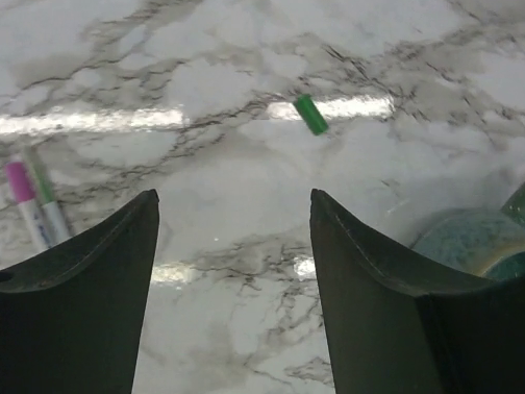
Would the teal mug seen at (484, 243) be in the half of this photo touching the neighbouring image if the neighbour went on the right?
Answer:
yes
Looking from the camera, where would a wedge on the green-tipped white marker pen seen at (43, 187) stop it from drifting sideways into the teal mug seen at (484, 243), left or right?
Answer:
right
If a wiper moved rightward across the whole photo, which would it pass later, the green cap seen at (304, 105) or the pink pen seen at (22, 191)?
Answer:
the green cap
Suppose the pink pen seen at (22, 191) and the green cap seen at (304, 105) trade spots. Would the pink pen seen at (22, 191) then be the one farther right in the image?
Answer:
yes
